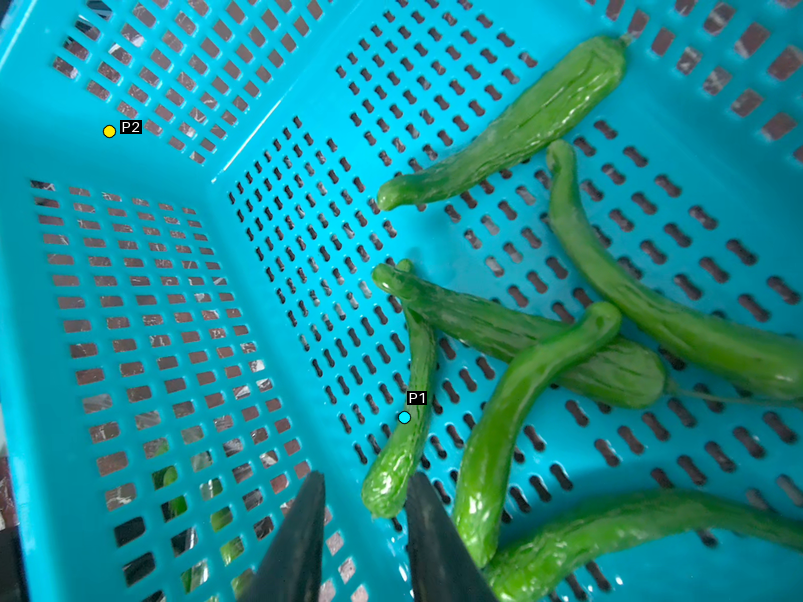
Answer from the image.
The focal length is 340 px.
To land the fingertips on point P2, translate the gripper 140 mm left, 80 mm up and 138 mm forward.
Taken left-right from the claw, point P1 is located 17 mm right.
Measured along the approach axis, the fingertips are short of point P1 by 42 mm.
